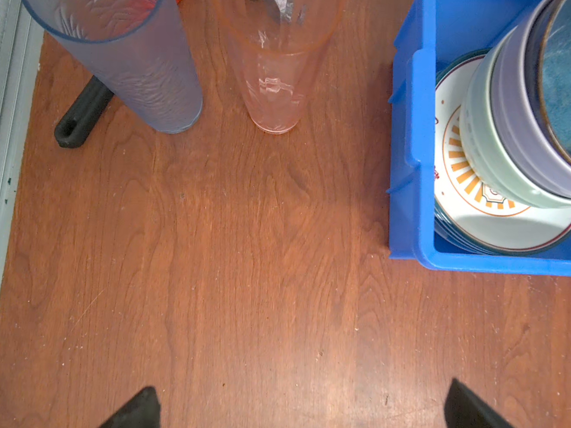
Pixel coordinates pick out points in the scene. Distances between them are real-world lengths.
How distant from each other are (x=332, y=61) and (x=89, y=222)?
1.006ft

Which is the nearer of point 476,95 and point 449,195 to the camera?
point 476,95

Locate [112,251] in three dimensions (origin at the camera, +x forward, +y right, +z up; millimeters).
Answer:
(302, -172, -36)

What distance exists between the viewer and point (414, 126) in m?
0.230

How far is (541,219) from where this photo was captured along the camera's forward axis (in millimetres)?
279

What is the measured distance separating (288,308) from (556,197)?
0.817ft

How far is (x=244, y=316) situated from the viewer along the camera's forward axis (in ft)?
0.975

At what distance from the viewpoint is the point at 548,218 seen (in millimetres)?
279

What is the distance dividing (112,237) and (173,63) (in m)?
0.172

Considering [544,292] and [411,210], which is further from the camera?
[544,292]

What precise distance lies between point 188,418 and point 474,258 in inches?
11.54

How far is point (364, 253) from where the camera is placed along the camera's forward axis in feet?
1.023

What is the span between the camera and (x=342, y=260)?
1.017 feet

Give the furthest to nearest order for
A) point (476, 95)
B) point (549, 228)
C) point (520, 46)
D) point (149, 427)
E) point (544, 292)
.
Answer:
1. point (544, 292)
2. point (549, 228)
3. point (476, 95)
4. point (520, 46)
5. point (149, 427)

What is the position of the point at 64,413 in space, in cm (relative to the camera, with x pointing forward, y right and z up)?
(27.8, -20.7, -17.6)

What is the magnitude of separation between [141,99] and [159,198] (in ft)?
0.314

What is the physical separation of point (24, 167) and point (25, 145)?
0.021 metres

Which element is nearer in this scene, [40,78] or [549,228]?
[549,228]

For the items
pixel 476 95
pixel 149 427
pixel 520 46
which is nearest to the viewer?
pixel 149 427

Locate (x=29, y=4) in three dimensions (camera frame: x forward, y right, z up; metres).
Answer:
(0.183, -0.145, 0.112)

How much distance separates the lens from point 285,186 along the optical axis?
1.047ft

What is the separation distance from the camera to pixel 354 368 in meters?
0.294

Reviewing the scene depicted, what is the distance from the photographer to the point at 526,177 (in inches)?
8.51
